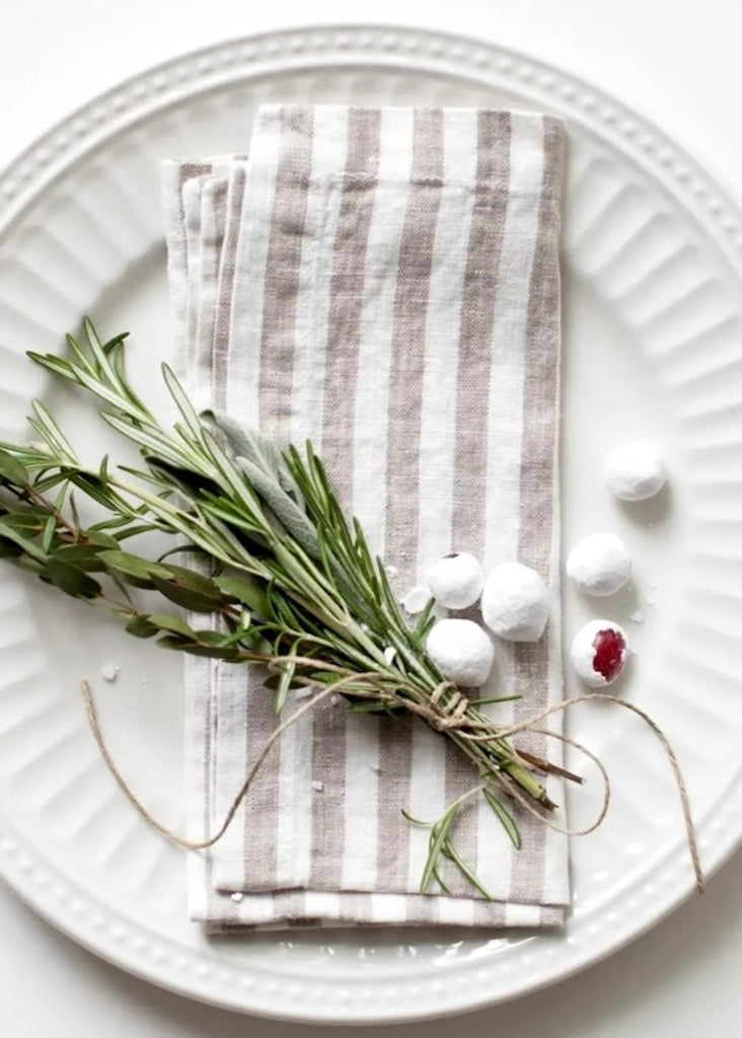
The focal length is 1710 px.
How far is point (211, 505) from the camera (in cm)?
44.8
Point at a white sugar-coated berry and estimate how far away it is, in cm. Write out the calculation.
Pixel: (515, 602)
Edges: (506, 563), (525, 641)
Apparent size = √((525 − 506)² + (641 − 563)²) = 80 px
Real size ≈ 2.1 cm
Distance = focal length × real size ÷ apparent size = 1710 × 2.1 ÷ 80 = 44.9 cm
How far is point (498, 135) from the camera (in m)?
0.461
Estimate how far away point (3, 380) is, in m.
0.472
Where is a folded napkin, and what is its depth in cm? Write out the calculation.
Pixel: (406, 441)
Edges: (363, 920), (388, 112)
Apparent size = √((388 − 363)² + (920 − 112)²) = 808 px
Real size ≈ 22.0 cm
Distance = focal length × real size ÷ apparent size = 1710 × 22.0 ÷ 808 = 46.6 cm
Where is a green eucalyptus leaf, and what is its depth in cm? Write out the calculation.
Pixel: (195, 648)
Edges: (157, 640), (237, 657)
Apparent size = √((237 − 157)² + (657 − 640)²) = 82 px
Real size ≈ 2.1 cm
Distance = focal length × real size ÷ apparent size = 1710 × 2.1 ÷ 82 = 43.8 cm
